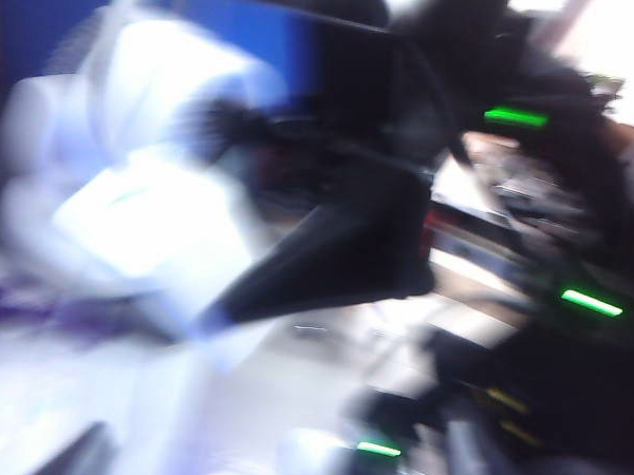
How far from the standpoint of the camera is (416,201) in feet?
0.556

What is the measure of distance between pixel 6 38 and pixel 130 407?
0.520 metres

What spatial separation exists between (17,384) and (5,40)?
0.463 m

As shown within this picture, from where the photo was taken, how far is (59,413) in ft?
1.612

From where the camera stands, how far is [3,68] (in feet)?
2.219

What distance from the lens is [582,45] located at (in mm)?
2063

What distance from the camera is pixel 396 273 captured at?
0.172m

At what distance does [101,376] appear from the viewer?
0.541 metres

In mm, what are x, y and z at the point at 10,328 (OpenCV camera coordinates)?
(-333, 99, 529)

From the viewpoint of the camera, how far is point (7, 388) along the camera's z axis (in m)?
0.483

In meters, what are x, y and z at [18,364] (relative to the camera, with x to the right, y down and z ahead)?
(-0.310, 0.132, 0.506)

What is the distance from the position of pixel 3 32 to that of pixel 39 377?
0.464m

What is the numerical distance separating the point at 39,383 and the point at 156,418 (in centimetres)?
12.4

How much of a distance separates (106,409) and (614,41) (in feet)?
7.933

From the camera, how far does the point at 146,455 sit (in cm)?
50.2

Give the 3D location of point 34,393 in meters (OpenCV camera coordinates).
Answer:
(-0.286, 0.158, 0.493)

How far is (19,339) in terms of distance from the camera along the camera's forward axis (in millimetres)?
525
